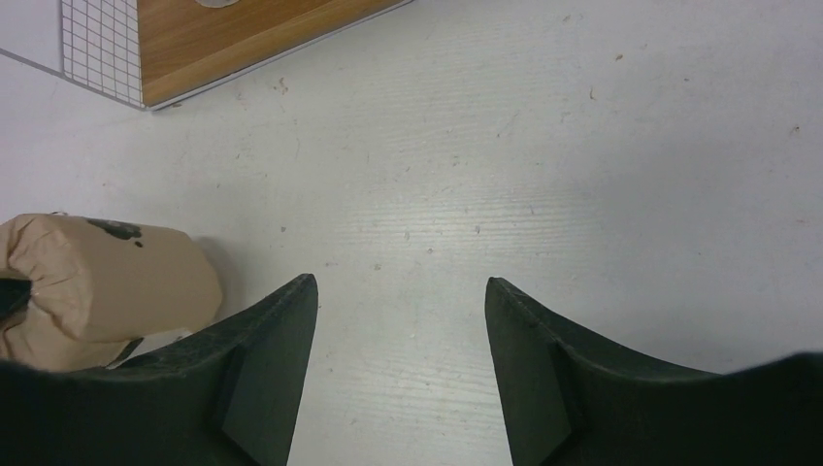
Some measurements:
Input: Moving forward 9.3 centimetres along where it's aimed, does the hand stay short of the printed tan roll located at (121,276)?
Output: no
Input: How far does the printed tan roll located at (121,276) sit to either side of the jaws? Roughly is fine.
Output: left by 7 inches
